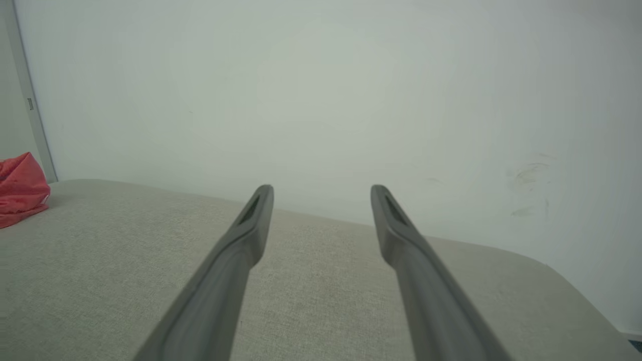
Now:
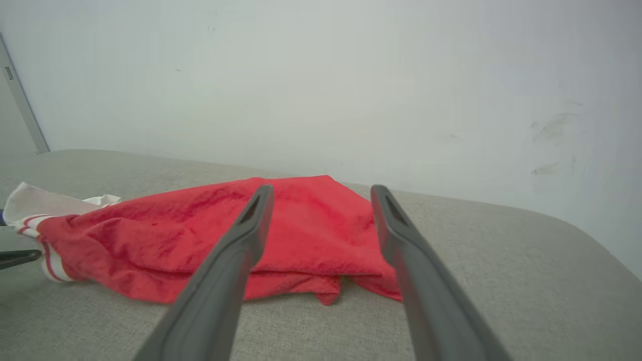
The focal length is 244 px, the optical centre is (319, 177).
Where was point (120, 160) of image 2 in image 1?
[134, 193]
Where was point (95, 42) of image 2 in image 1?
[117, 83]
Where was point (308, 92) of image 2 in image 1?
[309, 137]
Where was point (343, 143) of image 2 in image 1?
[339, 183]
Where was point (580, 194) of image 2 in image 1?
[555, 235]
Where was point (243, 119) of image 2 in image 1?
[248, 158]
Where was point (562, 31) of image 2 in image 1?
[527, 95]
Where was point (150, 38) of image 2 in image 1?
[170, 84]
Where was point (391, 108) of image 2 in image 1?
[382, 154]
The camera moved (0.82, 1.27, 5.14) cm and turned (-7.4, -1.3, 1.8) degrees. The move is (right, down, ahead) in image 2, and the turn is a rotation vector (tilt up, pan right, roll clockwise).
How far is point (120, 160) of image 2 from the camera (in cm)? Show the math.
Match in image 1: (134, 193)
Lens distortion: small
With the camera's turn undone = (134, 193) rotated by (7.4, 1.3, -1.8) degrees = (143, 167)
Disparity in x = 143 - 120 = 23 px
Pixels from centre = 143 - 319 = -176 px
Depth = (focal length * move right - pixels from centre * move ahead) / disparity = (244 * 0.82 - (-176) * 5.14) / 23 = (200.08 - (-904.64)) / 23 = 1104.72 / 23 = 48.0 cm
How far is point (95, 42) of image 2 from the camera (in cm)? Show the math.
Match in image 1: (117, 83)
Lens distortion: too large to triangulate
Depth by eye: about 59.4 cm
